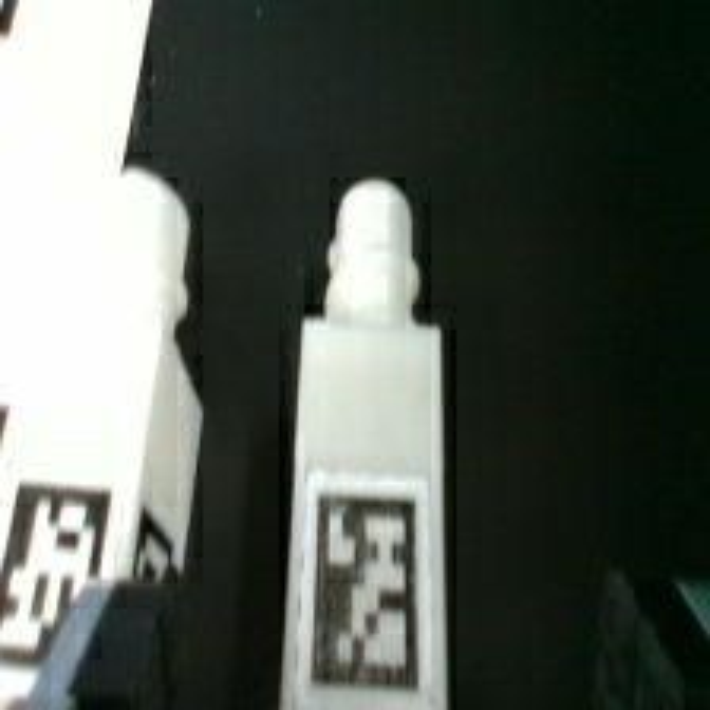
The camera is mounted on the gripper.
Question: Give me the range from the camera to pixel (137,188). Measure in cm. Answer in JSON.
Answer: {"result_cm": 12.3}

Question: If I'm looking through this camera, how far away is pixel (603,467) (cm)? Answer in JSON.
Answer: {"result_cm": 13.3}

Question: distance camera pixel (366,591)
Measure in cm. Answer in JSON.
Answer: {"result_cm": 9.4}

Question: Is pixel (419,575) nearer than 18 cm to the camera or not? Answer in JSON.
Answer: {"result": true}

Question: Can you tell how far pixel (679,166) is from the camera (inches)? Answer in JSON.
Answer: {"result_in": 6.2}

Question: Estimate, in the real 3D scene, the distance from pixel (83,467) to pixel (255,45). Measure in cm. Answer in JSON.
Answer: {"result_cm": 10.0}

